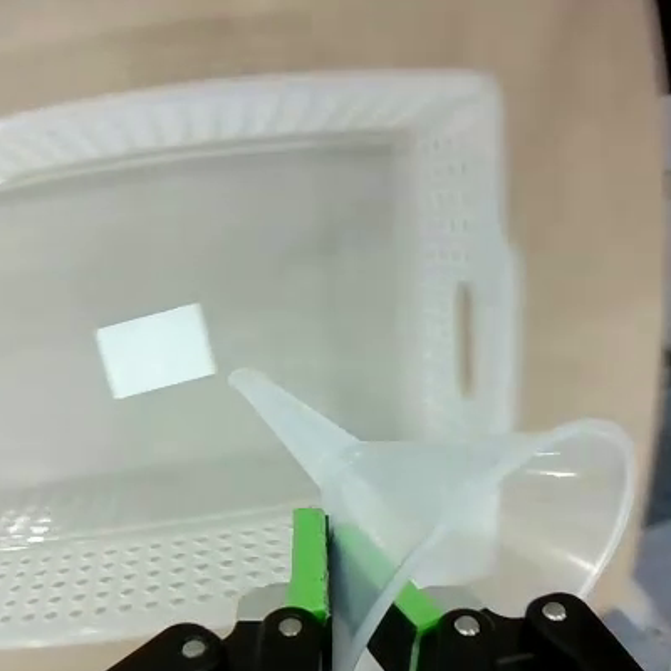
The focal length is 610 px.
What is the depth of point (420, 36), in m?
0.26
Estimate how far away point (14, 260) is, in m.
0.26
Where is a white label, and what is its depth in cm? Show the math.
Pixel: (153, 349)
Endpoints: (102, 365), (206, 338)
Span in pixels = sqrt((206 - 102)**2 + (365 - 338)**2) = 107 px
True span ~ 5.3 cm
Depth = focal length * true span / span in pixels = 610 * 5.3 / 107 = 30.2 cm
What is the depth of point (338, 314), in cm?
29.7
